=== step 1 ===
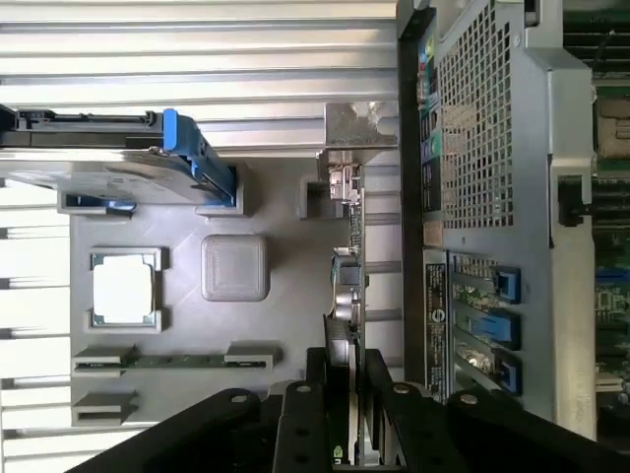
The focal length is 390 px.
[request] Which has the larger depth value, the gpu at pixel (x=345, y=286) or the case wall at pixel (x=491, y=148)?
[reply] The case wall.
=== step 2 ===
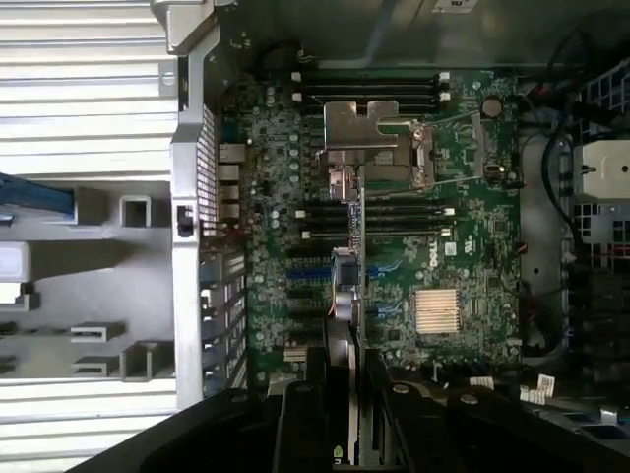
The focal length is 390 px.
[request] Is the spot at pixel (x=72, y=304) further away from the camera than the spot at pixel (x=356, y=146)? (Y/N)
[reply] Y.
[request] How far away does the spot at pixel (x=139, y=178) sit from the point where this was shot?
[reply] Around 16.0 in.
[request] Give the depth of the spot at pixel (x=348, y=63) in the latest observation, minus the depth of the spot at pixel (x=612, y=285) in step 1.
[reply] 3.4 in.
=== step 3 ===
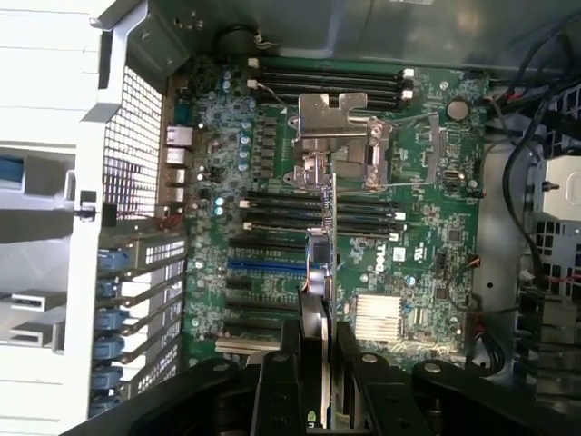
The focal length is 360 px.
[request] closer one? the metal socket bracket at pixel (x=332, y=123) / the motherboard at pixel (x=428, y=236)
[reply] The metal socket bracket.
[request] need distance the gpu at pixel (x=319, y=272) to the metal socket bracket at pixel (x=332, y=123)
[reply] Around 2.4 in.
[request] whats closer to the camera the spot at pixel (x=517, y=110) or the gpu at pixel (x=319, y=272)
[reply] The gpu at pixel (x=319, y=272).
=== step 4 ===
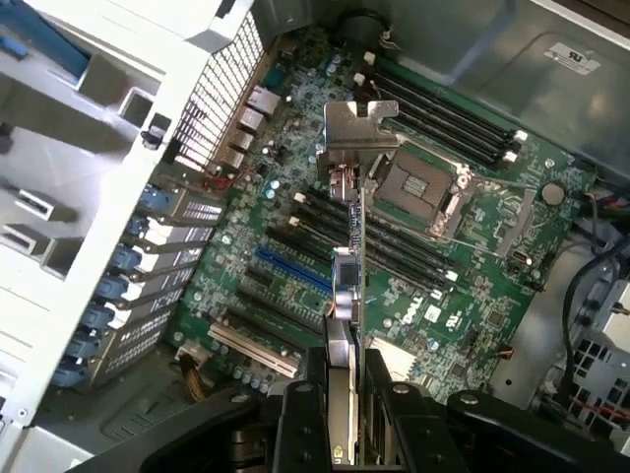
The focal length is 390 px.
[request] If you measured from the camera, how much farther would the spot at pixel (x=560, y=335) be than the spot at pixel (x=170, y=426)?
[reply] Around 10.6 in.
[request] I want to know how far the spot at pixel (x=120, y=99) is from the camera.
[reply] Around 14.4 in.
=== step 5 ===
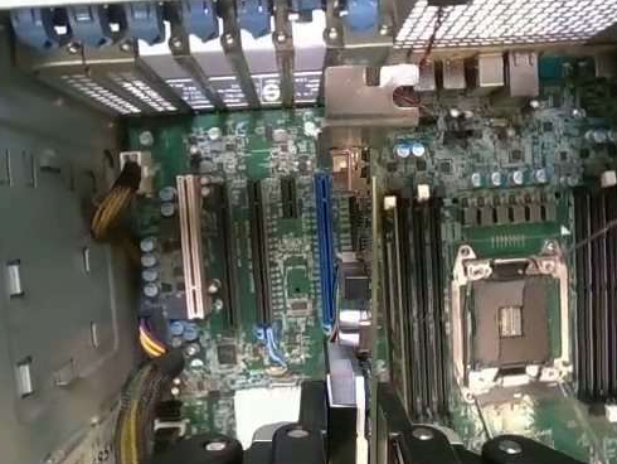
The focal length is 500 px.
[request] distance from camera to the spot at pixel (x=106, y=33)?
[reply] Around 7.3 in.
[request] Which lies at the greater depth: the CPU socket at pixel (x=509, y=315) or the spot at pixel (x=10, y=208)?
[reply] The CPU socket at pixel (x=509, y=315).
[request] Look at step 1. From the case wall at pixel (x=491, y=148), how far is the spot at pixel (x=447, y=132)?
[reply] Around 2.3 in.
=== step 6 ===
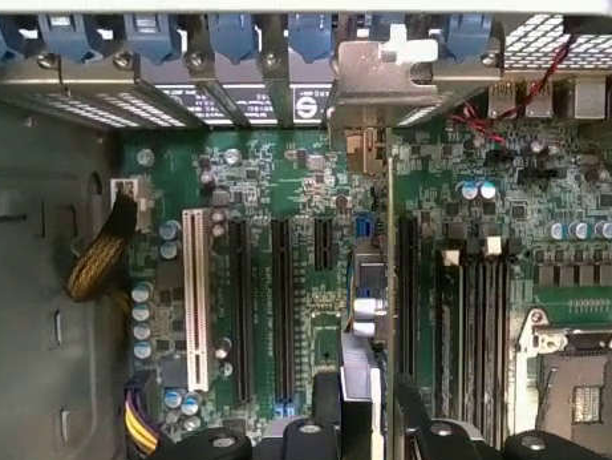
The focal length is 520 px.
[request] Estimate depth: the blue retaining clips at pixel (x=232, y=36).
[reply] Around 5.2 in.
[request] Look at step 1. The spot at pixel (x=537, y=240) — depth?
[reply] Around 6.0 in.
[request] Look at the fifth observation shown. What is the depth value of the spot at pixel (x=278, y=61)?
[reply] Around 8.4 in.
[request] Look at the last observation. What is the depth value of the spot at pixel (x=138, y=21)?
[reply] Around 5.1 in.
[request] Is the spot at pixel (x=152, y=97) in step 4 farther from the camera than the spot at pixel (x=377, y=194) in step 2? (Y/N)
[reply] N.
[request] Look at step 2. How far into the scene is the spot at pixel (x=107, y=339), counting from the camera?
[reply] Around 14.9 in.
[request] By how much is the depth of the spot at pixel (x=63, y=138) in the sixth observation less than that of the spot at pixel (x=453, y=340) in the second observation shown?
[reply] 7.5 in.
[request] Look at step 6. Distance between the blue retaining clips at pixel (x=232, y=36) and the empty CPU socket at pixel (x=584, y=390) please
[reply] Around 9.7 in.
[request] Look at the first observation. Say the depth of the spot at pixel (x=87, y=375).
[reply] Around 10.8 in.
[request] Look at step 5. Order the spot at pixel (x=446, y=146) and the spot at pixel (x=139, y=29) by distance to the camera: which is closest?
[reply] The spot at pixel (x=139, y=29).
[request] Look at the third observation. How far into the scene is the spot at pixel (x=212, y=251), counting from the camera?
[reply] Around 14.1 in.
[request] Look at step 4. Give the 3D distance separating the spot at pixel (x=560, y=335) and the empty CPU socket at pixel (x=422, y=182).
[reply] Around 7.6 in.
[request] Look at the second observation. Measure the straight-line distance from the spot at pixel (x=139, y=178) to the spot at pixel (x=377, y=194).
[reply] Around 9.8 in.
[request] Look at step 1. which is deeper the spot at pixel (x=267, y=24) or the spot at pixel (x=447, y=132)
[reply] The spot at pixel (x=267, y=24).
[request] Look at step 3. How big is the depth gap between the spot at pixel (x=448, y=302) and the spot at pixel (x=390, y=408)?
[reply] Around 10.6 in.
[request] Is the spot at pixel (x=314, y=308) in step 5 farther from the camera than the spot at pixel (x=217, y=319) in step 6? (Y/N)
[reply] Y.
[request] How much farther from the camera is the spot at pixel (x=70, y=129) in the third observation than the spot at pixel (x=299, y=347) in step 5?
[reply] 2.7 in.
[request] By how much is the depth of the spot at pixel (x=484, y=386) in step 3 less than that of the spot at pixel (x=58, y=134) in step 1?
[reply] 2.3 in.
